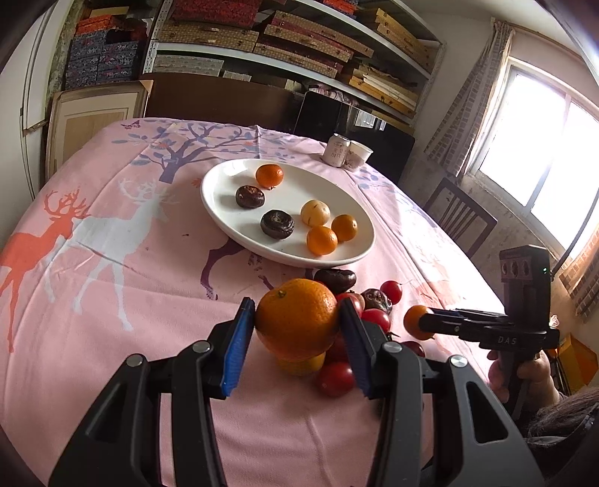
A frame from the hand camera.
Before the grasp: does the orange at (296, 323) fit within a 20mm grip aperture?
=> Nope
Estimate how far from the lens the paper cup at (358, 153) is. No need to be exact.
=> 626mm
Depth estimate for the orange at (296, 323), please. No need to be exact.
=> 107mm
